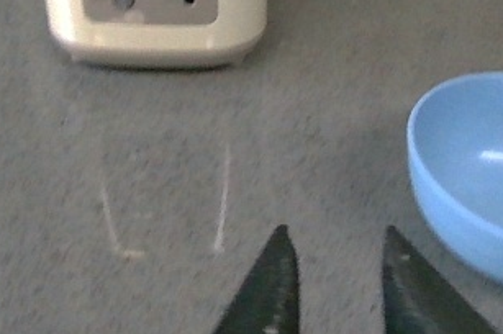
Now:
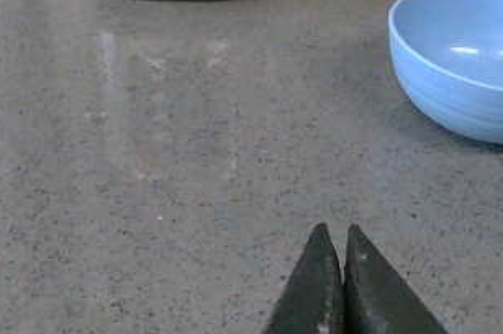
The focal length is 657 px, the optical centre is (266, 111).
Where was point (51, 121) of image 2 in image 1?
[0, 260]
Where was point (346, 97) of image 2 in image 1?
[355, 215]
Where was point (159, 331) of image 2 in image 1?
out of view
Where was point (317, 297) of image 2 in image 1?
on the gripper
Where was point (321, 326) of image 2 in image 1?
on the gripper
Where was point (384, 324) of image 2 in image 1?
on the gripper
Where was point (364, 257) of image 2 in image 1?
on the gripper
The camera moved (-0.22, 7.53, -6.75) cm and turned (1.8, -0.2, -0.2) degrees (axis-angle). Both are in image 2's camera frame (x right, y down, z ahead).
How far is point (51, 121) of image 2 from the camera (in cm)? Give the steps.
Same point in image 1: (0, 260)
Lens distortion: small
With the camera's turn undone = (0, 260) rotated by (-1.8, 0.2, 0.2) degrees = (0, 281)
Parallax in y = 281 - 121 = 160 px
Pixels from centre = 281 - 111 = 170 px
Depth = (focal length × move down - pixels from centre × move ahead) / parallax = (657 × 7.53 - 170 × (-6.75)) / 160 = (4947.21 - (-1147.5)) / 160 = 6094.71 / 160 = 38.1 cm
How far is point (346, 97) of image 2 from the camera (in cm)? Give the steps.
Same point in image 1: (355, 215)
Lens distortion: small
With the camera's turn undone = (355, 215) rotated by (-1.8, 0.2, 0.2) degrees = (357, 237)
Parallax in y = 237 - 97 = 140 px
Pixels from centre = 237 - 111 = 126 px
Depth = (focal length × move down - pixels from centre × move ahead) / parallax = (657 × 7.53 - 126 × (-6.75)) / 140 = (4947.21 - (-850.5)) / 140 = 5797.71 / 140 = 41.4 cm
